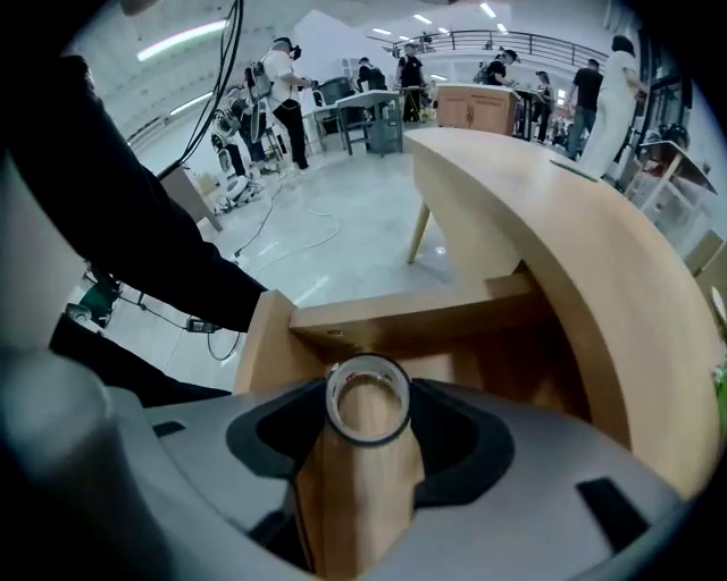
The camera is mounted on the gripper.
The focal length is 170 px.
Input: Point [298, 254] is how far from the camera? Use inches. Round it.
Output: approximately 32 in
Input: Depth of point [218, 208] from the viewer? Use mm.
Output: approximately 1538 mm
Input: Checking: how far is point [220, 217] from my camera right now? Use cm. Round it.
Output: approximately 143 cm
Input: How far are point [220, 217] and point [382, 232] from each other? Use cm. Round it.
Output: approximately 184 cm
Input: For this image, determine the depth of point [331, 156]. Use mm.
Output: approximately 2074 mm
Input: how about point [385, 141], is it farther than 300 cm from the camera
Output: nope
